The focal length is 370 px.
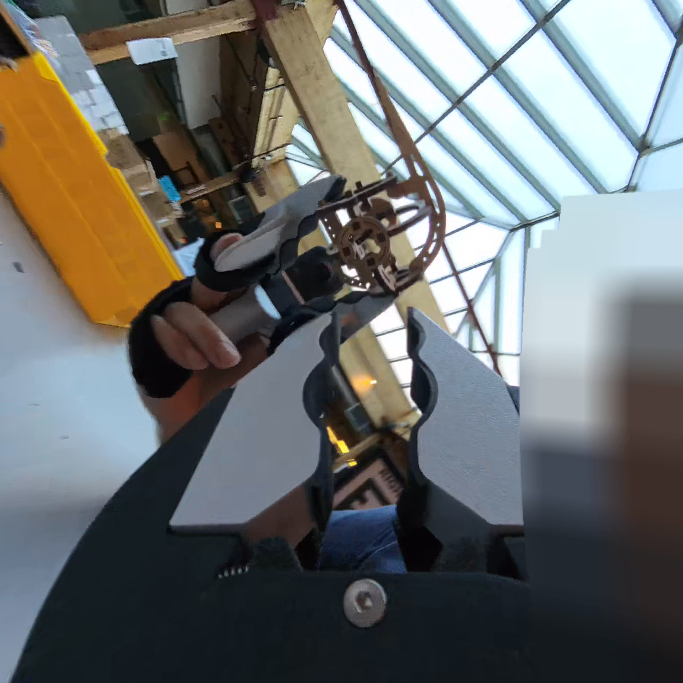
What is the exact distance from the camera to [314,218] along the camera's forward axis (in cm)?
19.3

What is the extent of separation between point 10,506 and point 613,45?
5.37 metres

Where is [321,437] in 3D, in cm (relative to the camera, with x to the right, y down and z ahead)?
(-0.3, 2.1, 8.1)

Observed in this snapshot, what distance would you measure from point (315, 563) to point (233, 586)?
314mm

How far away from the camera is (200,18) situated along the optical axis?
4.12 m

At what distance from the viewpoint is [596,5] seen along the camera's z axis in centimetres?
331.1

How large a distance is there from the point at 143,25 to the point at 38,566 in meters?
5.32

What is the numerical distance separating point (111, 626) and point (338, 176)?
0.17 m

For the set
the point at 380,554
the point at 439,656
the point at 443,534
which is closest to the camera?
the point at 439,656

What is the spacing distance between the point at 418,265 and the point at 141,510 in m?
0.14

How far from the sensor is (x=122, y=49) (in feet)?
12.97

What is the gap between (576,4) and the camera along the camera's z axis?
341.3 centimetres

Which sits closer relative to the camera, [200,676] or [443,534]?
[200,676]

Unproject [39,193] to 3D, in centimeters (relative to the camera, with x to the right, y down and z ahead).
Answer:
(-31.9, -16.0, 43.6)

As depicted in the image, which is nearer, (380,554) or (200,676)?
(200,676)

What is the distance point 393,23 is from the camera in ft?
15.57

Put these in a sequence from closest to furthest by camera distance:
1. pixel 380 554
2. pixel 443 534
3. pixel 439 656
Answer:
pixel 439 656, pixel 443 534, pixel 380 554

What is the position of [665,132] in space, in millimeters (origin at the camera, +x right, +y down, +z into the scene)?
(3603, -2297, 3717)

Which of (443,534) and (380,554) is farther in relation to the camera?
(380,554)

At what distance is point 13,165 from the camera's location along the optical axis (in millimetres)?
432

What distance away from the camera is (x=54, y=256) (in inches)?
17.36

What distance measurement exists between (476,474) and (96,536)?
0.07 meters

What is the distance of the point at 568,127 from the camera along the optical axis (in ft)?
14.69
